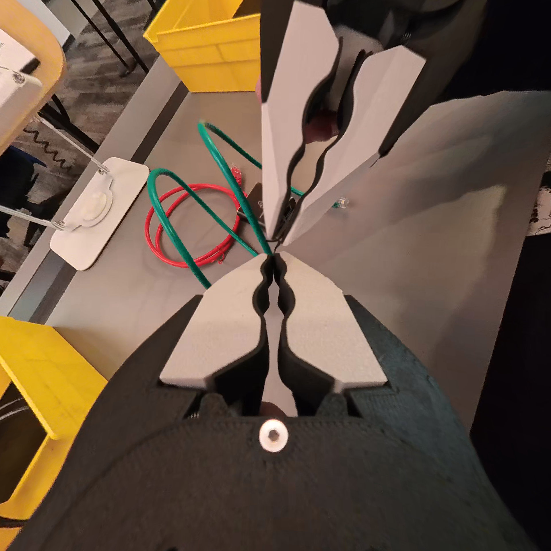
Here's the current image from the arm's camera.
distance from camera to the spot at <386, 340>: 0.075 meters
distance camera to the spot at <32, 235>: 1.719 meters
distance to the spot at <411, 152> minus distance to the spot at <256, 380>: 0.199 meters
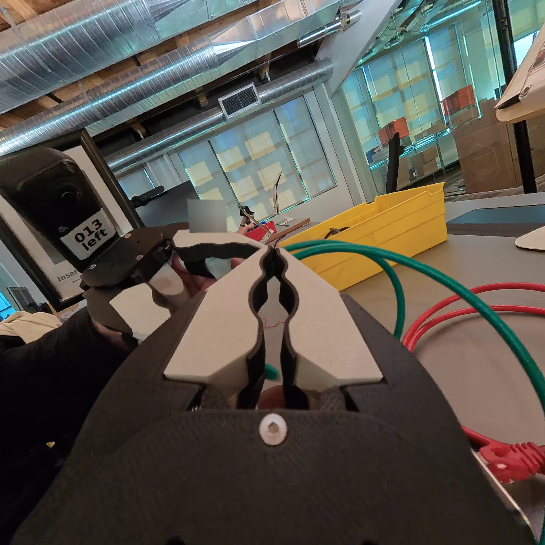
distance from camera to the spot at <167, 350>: 0.071 meters
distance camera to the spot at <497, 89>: 3.921 meters
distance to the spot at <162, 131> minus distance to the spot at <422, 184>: -0.839 meters
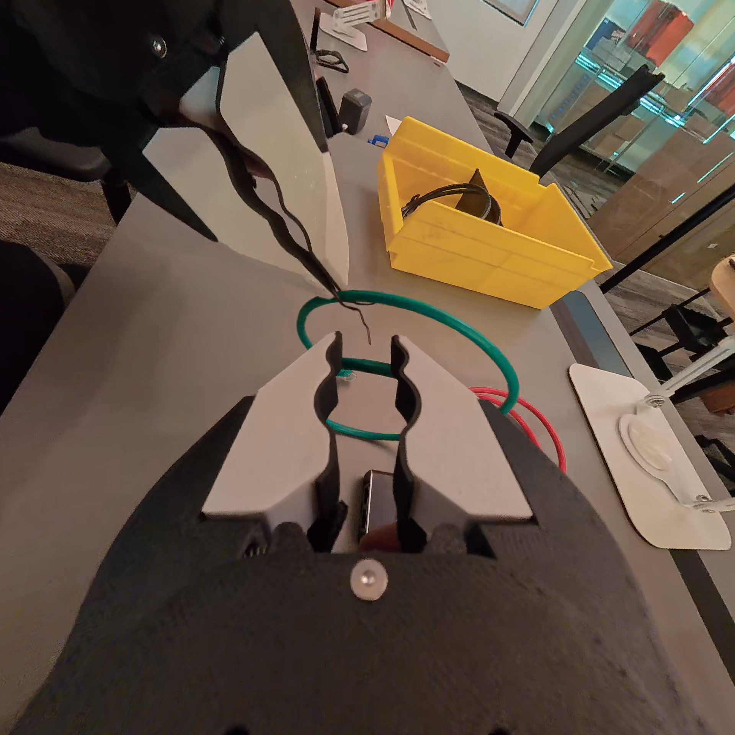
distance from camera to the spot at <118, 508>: 0.186 meters
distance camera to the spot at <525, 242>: 0.368 meters
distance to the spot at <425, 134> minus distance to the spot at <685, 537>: 0.109 meters
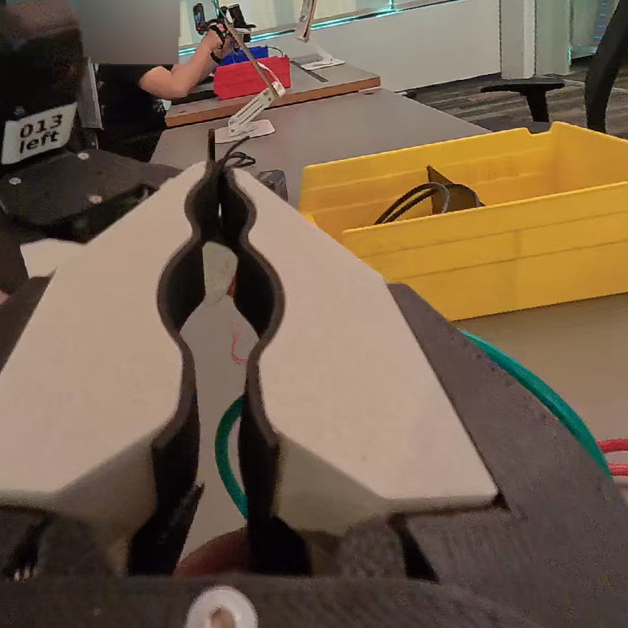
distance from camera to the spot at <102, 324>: 0.083 meters
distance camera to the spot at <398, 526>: 0.068 meters
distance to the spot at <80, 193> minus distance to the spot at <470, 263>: -0.227 meters
